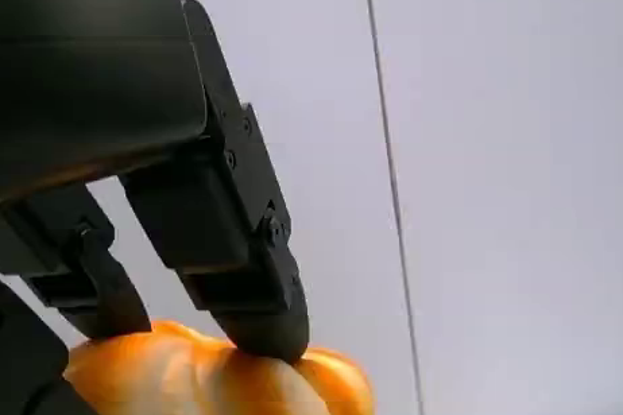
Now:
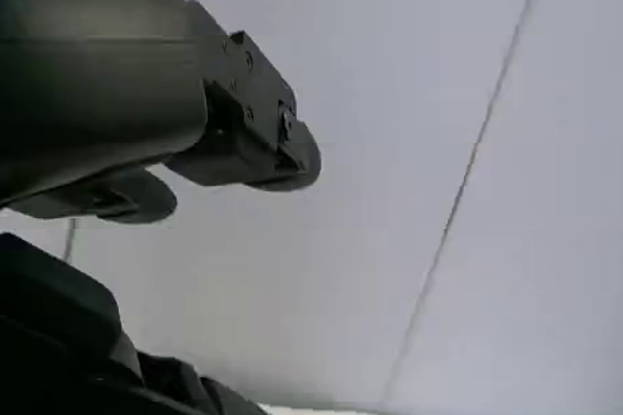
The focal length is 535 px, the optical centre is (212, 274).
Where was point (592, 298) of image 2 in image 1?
out of view
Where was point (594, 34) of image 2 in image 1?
out of view
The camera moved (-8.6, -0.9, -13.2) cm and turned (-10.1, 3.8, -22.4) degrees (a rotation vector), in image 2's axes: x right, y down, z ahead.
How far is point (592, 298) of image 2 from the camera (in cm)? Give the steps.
Match in image 1: out of view, so can't triangulate
Depth by eye ≈ 56.0 cm
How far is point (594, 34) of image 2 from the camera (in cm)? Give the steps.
Match in image 1: out of view, so can't triangulate
Depth by eye ≈ 46.3 cm
